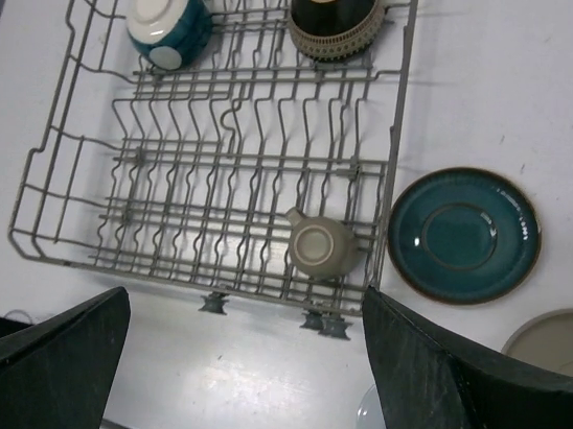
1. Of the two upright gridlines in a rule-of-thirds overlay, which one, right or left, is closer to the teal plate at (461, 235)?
right
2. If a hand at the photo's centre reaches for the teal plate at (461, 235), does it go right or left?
right
